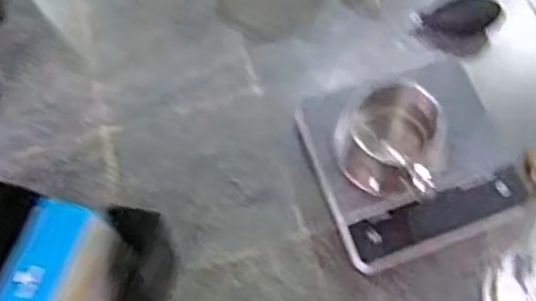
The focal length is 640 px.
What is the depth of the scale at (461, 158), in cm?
55.9
